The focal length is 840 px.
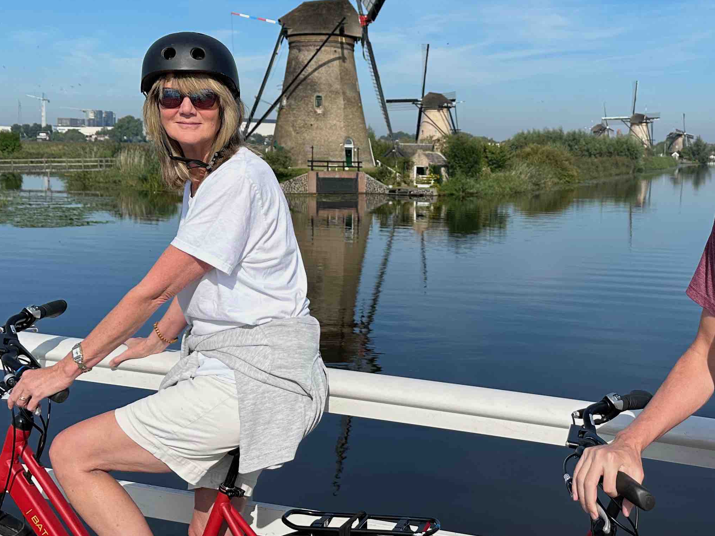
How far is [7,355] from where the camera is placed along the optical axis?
2280 millimetres

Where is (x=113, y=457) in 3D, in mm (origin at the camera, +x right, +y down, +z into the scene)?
(-549, 431, 2039)

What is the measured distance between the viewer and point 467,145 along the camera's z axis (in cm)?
5077

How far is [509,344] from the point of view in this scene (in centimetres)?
1330

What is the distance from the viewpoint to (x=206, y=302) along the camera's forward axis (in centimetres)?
209

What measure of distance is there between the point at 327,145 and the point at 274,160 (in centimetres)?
288

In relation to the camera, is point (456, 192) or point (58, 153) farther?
point (58, 153)

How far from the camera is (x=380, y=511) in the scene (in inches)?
295

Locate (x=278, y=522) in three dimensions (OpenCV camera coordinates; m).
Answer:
(-0.21, 0.70, 2.41)

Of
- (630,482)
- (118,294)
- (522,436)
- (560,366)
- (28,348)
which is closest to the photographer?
(630,482)

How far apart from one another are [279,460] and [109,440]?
38 cm

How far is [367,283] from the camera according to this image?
19728mm

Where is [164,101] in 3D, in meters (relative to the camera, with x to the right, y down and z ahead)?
(-0.47, -0.42, 2.18)

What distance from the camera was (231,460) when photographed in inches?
83.6

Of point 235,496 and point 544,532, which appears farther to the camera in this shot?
point 544,532

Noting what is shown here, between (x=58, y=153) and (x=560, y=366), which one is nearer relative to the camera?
(x=560, y=366)

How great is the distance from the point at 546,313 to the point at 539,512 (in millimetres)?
8435

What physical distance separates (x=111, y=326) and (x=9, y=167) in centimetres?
6490

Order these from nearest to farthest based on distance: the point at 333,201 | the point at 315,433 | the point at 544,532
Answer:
the point at 544,532
the point at 315,433
the point at 333,201

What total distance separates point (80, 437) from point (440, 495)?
6.31 m

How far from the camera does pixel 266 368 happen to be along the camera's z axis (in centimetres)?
204

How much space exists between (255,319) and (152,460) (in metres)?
0.39

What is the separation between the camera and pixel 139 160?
48.0 meters
